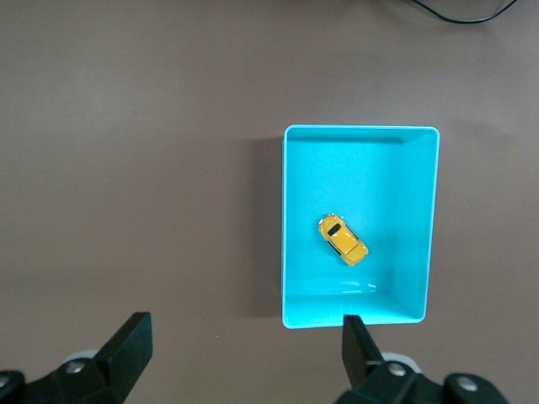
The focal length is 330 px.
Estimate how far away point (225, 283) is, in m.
0.609
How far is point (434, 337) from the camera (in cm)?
66.2
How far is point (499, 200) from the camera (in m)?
0.630
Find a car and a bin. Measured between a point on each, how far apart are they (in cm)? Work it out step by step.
Car: at (343, 240), depth: about 57.9 cm
Bin: at (421, 169), depth: about 54.3 cm
Gap across the image: about 17.4 cm
Depth gap = 57.9 - 54.3 = 3.6 cm
Total distance = sqrt(gap across the image^2 + depth gap^2) = sqrt(17.4^2 + 3.6^2) = 17.8 cm
